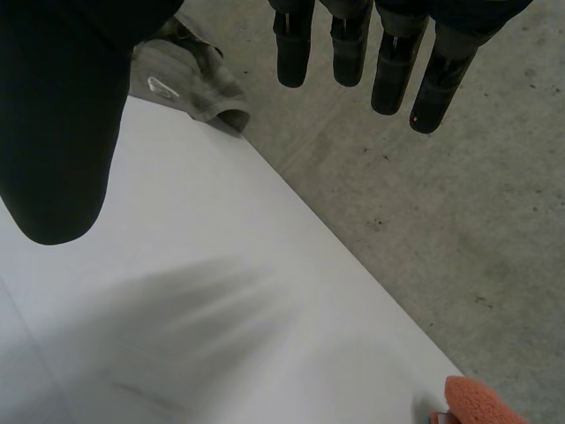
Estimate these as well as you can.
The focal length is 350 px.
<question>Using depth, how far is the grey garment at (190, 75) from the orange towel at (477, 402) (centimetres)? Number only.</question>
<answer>61.8</answer>
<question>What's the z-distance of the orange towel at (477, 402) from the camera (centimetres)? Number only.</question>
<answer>30.0</answer>
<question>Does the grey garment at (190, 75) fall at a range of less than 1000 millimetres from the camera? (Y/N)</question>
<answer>Y</answer>
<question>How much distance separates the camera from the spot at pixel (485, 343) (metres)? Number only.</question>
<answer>0.564</answer>
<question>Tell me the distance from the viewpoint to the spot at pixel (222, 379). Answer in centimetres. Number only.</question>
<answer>22.8</answer>
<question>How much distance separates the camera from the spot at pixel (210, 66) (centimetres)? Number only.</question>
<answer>65.0</answer>
